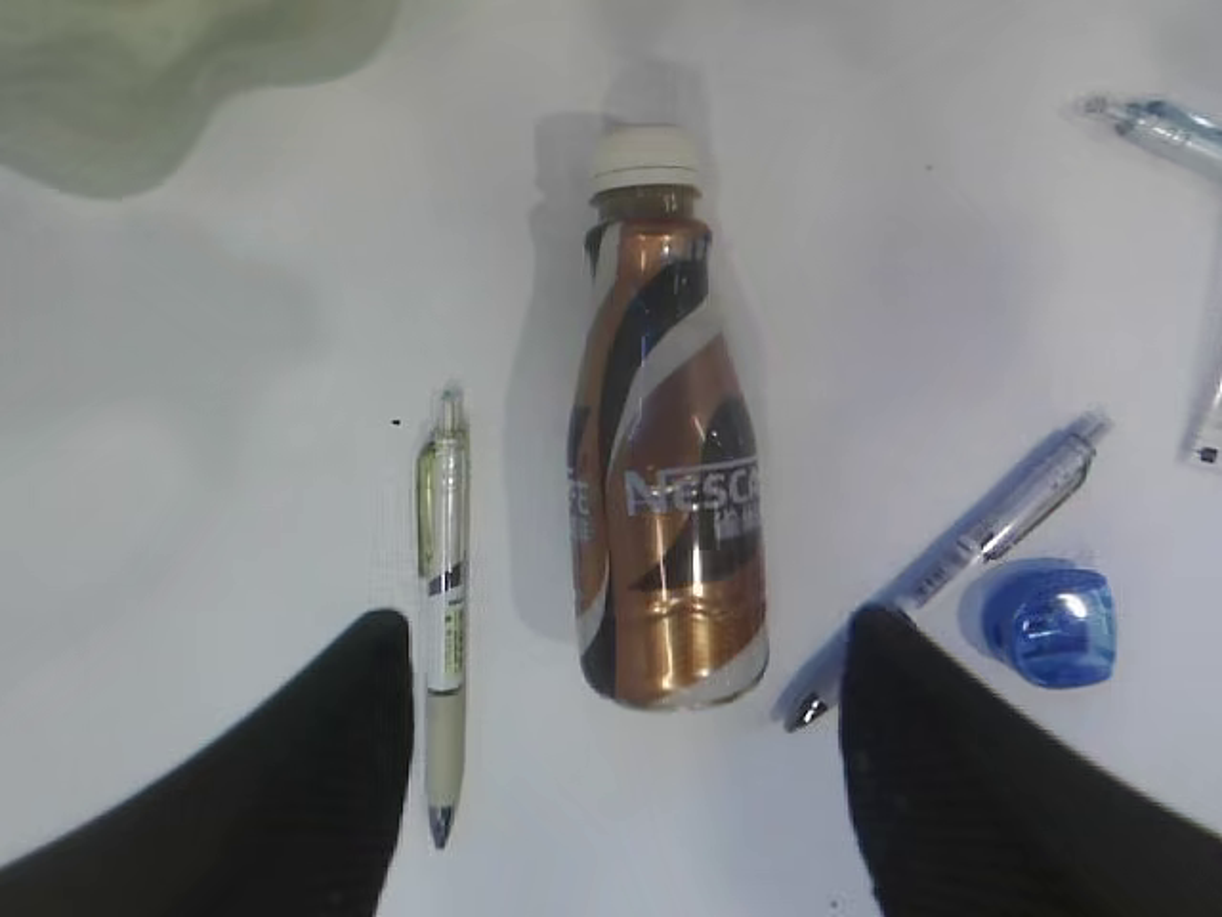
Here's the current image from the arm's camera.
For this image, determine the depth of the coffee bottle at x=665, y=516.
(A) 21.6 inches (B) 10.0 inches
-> B
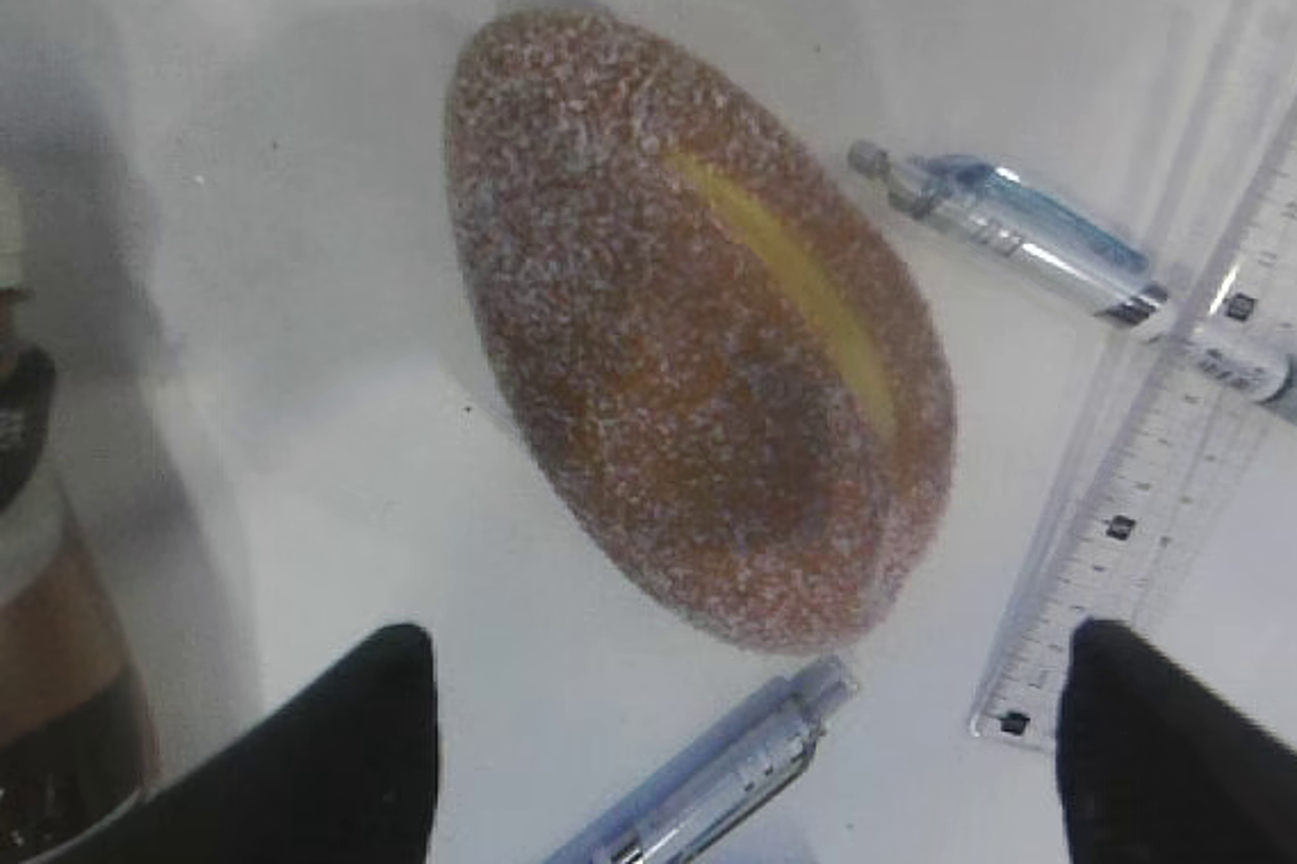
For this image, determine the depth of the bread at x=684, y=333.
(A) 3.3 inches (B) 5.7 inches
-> B
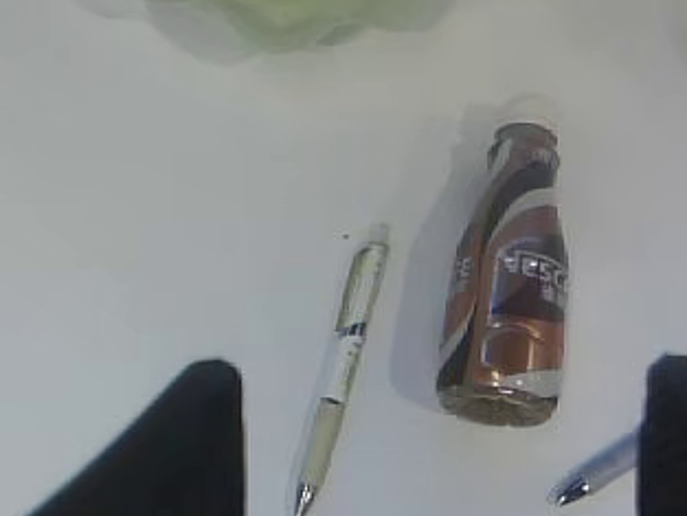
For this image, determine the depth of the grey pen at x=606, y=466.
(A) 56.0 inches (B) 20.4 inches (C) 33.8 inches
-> B
